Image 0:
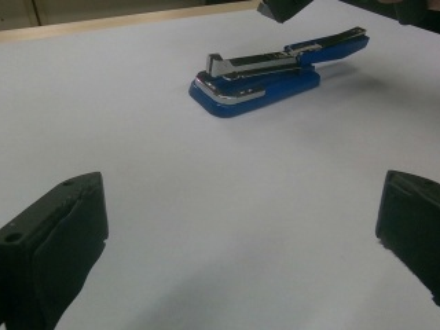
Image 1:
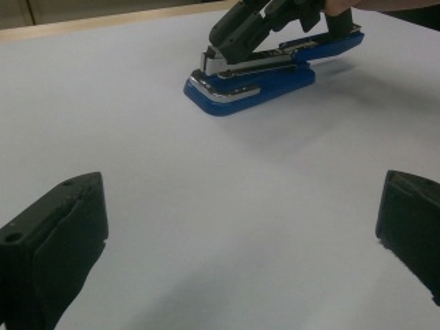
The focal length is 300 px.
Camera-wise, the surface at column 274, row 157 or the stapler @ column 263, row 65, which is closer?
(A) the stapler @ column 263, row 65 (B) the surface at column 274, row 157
B
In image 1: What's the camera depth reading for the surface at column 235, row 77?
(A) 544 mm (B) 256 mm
B
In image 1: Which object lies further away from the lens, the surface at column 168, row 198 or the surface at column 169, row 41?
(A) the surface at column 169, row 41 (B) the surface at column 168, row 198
A
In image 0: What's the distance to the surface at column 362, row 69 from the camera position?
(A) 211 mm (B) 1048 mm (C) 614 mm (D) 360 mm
D
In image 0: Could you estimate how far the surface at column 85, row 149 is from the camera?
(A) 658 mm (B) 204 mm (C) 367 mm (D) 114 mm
B
